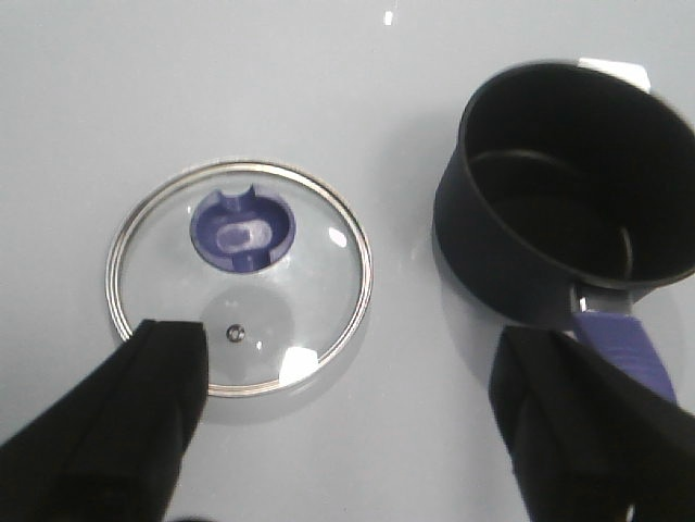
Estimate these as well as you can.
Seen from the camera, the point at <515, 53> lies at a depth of 52 cm.
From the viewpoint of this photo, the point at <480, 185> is 43 cm away.
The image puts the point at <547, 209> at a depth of 42 cm.
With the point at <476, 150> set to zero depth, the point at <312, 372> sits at -10 cm.
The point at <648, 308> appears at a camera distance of 39 cm.
